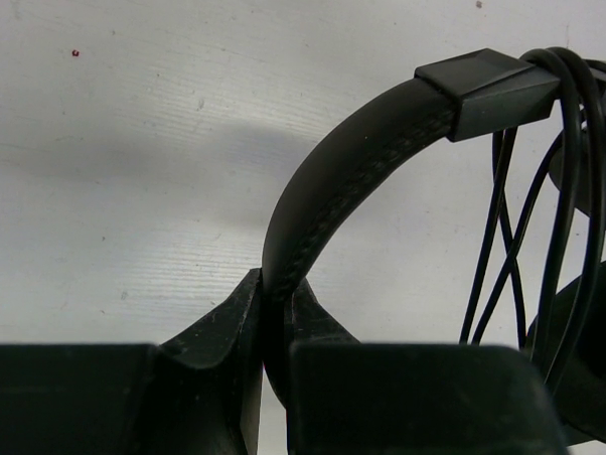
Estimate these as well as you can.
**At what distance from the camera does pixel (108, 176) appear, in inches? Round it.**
11 inches.

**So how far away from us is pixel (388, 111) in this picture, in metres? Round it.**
0.10 metres.

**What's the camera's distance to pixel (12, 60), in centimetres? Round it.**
24 centimetres.

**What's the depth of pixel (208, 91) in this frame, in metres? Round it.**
0.28 metres.

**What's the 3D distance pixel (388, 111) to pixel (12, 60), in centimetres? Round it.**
26 centimetres.

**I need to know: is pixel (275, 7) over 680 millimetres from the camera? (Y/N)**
N.

